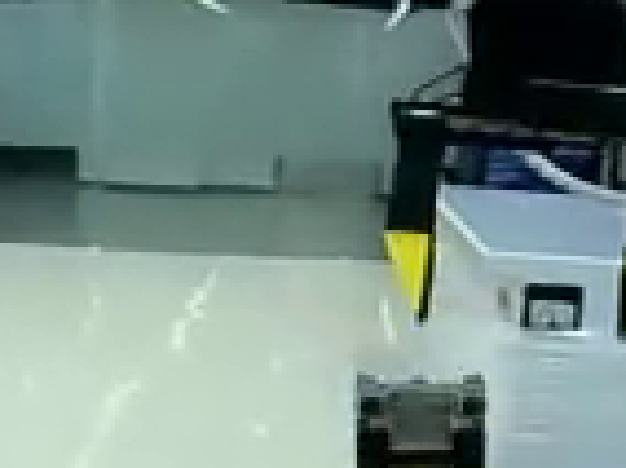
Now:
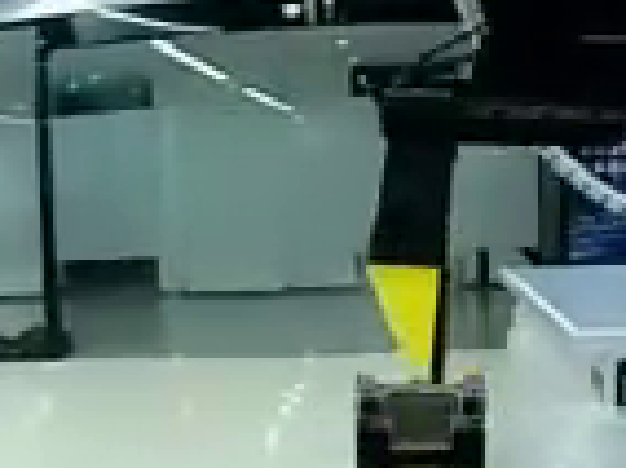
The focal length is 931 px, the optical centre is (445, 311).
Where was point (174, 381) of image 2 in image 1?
[86, 270]
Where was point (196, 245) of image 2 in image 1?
[118, 137]
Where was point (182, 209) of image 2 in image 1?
[108, 101]
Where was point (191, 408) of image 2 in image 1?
[103, 299]
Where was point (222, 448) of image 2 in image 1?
[131, 340]
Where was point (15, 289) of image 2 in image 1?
out of view
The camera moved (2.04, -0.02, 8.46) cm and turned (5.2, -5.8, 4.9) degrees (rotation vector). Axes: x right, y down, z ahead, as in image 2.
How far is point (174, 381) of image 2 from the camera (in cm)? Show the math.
In image 1: (86, 270)
Lens distortion: too large to triangulate
Depth by eye ≈ 501.1 cm
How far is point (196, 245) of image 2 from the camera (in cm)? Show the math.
In image 1: (118, 137)
Lens distortion: too large to triangulate
Depth by eye ≈ 566.4 cm
